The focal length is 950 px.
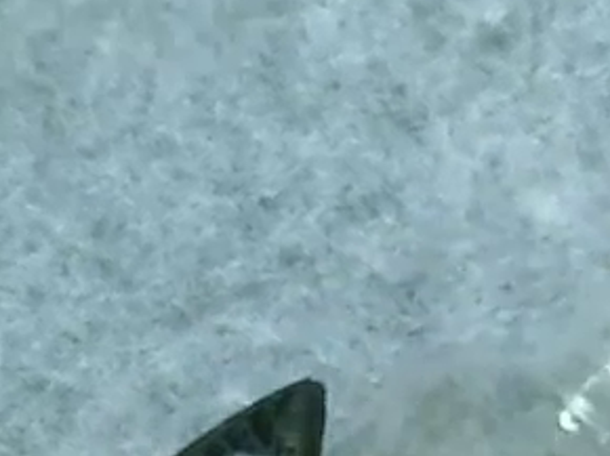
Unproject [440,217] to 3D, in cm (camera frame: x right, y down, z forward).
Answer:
(1.8, -0.1, 12.4)

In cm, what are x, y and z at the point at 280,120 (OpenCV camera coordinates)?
(-0.3, -1.4, 12.3)

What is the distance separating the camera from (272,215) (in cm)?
12.8

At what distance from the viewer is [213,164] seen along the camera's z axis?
0.126m

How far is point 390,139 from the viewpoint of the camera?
121 mm

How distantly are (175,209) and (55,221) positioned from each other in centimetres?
1.7

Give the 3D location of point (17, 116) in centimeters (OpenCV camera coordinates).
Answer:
(-3.7, -1.4, 12.8)

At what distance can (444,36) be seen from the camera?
0.116 m

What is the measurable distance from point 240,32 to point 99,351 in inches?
2.02

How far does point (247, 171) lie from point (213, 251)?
0.042 feet

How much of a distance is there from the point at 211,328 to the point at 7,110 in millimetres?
39

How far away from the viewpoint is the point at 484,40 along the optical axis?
11.5cm

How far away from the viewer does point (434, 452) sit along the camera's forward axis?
13.8cm

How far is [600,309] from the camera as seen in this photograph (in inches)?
4.93

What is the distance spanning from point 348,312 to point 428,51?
0.124ft

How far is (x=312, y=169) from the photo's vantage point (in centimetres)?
12.5

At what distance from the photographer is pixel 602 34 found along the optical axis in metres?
0.112

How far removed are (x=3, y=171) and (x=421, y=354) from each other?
0.061 m
